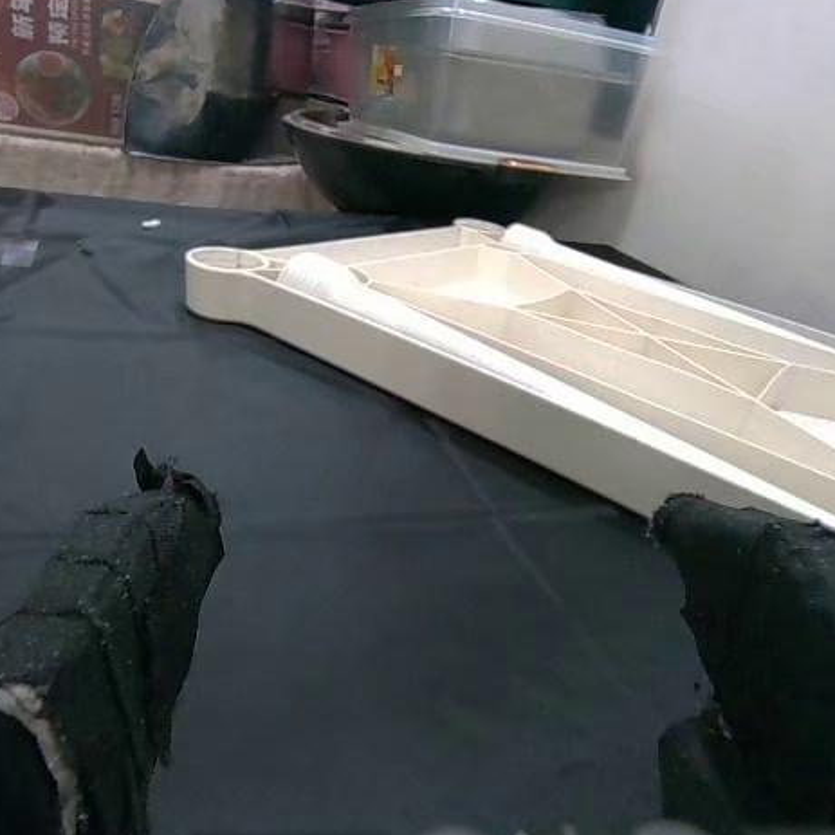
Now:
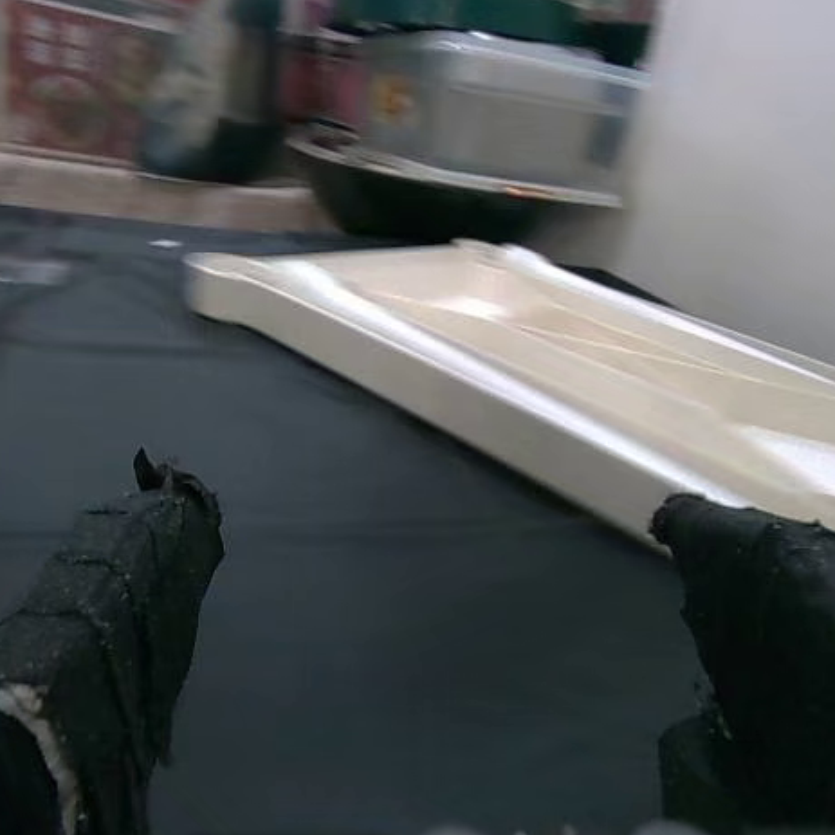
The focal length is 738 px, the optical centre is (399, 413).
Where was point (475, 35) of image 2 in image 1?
[473, 0]
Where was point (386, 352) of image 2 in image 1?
[385, 335]
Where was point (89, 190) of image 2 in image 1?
[76, 170]
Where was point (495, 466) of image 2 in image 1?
[502, 455]
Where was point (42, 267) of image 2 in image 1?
[22, 250]
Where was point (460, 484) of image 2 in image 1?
[466, 476]
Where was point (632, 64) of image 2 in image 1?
[640, 29]
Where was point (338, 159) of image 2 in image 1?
[333, 134]
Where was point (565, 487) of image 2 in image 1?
[578, 478]
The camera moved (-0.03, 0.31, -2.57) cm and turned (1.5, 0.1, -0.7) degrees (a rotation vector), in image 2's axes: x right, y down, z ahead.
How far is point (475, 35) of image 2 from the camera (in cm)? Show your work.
Match in image 1: (473, 0)
Lens distortion: small
Without the rotation = (473, 0) rotated by (-1.5, -0.1, 0.7) degrees = (476, 26)
Disparity in y = 26 − 35 = -9 px, too small to triangulate
Depth ≈ 78.8 cm
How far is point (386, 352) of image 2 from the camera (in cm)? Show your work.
Match in image 1: (385, 335)
Lens distortion: small
Without the rotation = (385, 335) rotated by (-1.5, -0.1, 0.7) degrees = (385, 354)
Disparity in y = 354 − 352 = 2 px, too small to triangulate
Depth ≈ 43.8 cm
